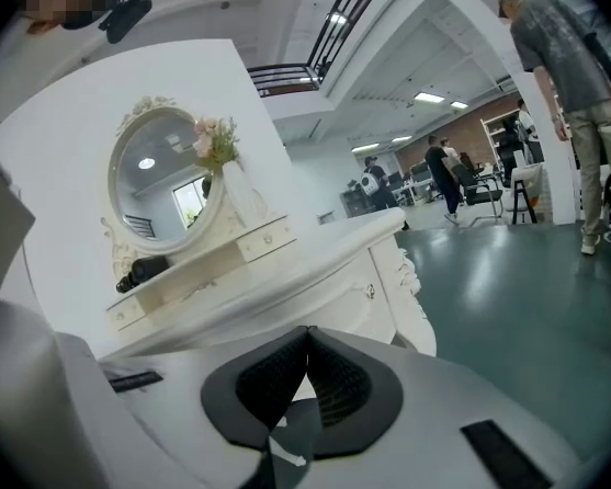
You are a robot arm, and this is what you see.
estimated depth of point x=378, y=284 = 0.25 meters
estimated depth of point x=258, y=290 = 0.19 meters
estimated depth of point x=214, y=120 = 0.40 meters
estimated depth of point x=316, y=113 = 2.23 meters
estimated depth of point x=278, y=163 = 0.61 meters
